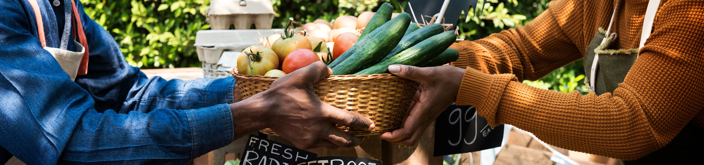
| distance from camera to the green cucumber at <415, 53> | 79 cm |
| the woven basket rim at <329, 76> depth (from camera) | 73 cm |
